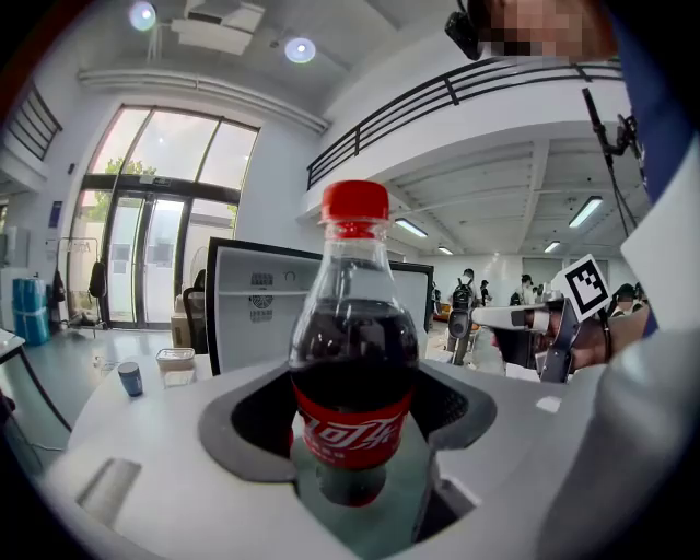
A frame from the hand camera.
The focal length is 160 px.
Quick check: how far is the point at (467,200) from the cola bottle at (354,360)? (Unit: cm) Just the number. 307.1
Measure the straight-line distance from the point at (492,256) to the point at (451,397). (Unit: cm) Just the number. 663.0
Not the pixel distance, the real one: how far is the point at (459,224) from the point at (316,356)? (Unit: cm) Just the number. 431.3
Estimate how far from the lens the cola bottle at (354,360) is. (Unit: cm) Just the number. 6.6
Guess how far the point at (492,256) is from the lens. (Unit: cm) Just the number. 456.6
